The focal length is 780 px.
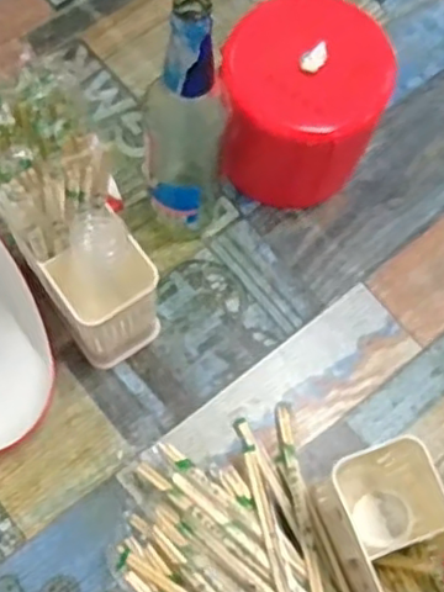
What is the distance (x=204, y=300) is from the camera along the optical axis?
29.68 inches

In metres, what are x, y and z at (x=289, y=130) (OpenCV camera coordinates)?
(0.056, -0.139, 0.691)

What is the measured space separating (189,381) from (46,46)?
40.0cm

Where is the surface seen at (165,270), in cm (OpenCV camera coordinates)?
(-5.5, -2.3, 76.1)

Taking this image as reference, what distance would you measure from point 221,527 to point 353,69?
40.5 cm

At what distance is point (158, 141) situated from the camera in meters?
0.670

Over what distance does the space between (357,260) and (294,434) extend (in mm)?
187

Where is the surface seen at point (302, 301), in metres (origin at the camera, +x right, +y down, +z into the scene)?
(0.076, 0.007, 0.761)

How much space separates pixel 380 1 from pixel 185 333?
16.94 inches

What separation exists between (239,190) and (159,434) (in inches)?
10.16

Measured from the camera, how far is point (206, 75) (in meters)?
0.579

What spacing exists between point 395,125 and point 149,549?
1.615 ft

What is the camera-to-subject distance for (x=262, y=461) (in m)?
0.691

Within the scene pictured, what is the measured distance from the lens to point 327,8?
0.725 m

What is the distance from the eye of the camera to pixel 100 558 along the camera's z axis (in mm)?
658

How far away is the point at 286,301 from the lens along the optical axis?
75.9 cm

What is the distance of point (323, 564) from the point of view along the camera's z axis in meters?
0.637

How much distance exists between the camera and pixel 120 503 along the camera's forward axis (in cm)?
67.6

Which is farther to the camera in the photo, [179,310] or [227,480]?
[179,310]
